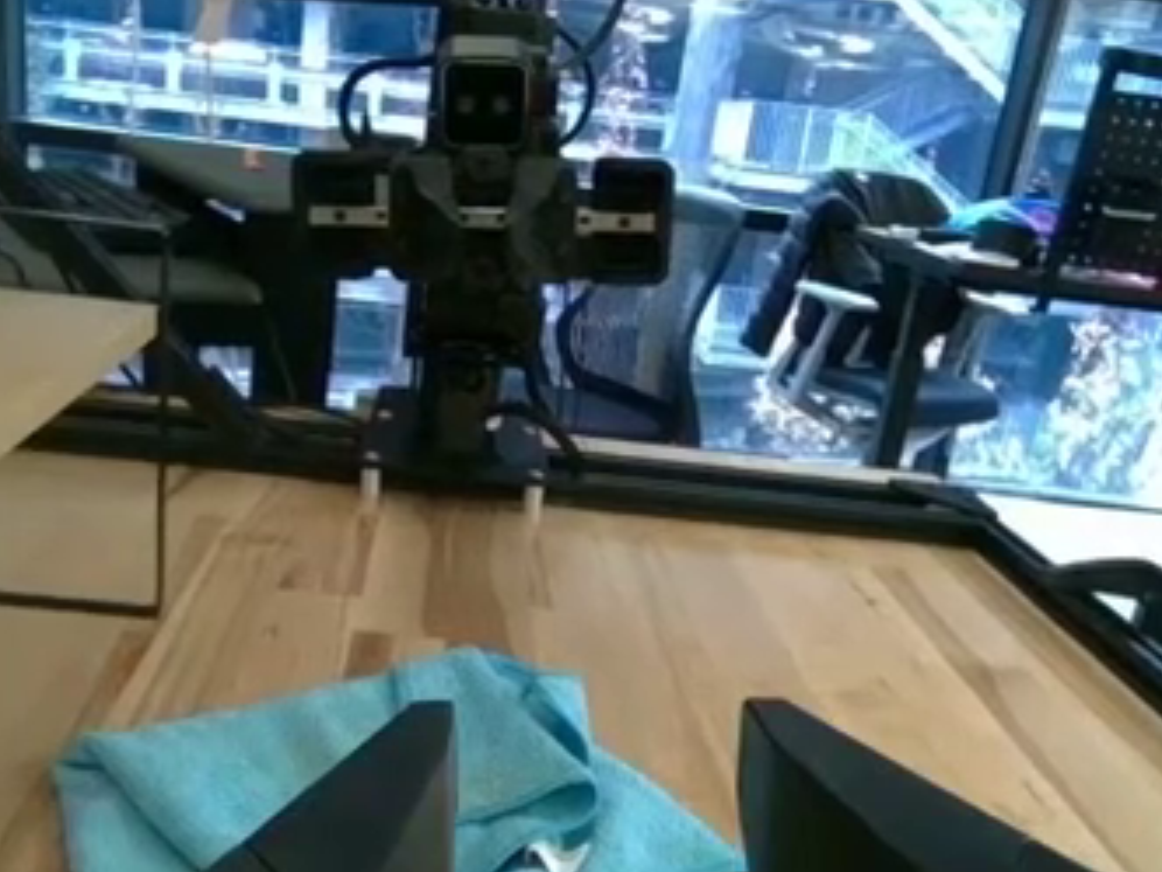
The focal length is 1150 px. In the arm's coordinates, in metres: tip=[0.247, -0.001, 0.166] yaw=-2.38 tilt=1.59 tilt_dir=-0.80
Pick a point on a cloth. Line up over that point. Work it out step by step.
Cloth: pixel (169, 789)
Going straight down, the gripper lands: below the image
Error right in the image ~ -0.103 m
Error up in the image ~ 0.238 m
Image right, in the arm's axes = (cos(yaw), sin(yaw)) = (cos(-2.38), sin(-2.38)) = (-0.724, -0.690)
Image up, in the arm's axes = (-sin(yaw), cos(yaw)) = (0.690, -0.724)
Move = error right * image right + error up * image up = -0.103 * (-0.724, -0.690) + 0.238 * (0.690, -0.724) = (0.239, -0.101) m
New position = tip + move = (0.247, -0.001) + (0.239, -0.101) = (0.486, -0.102) m
Length of the move = sqrt(0.239**2 + (-0.101)**2) = 0.259 m
Lined up before the move (within 0.02 m)? 0.259 >= 0.02, so no
